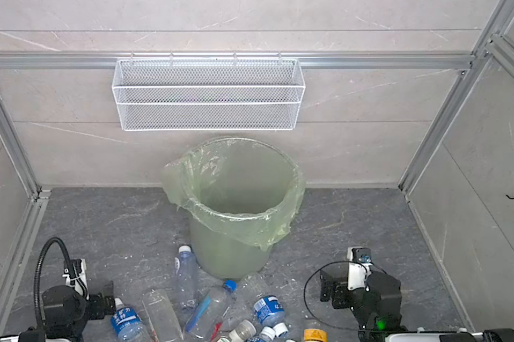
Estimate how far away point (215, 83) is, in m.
0.994
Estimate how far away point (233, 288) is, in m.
0.974
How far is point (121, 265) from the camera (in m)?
1.052
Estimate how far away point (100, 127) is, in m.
1.087
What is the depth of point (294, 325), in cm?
94.1
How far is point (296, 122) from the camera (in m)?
0.941
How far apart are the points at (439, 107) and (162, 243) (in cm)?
83.3
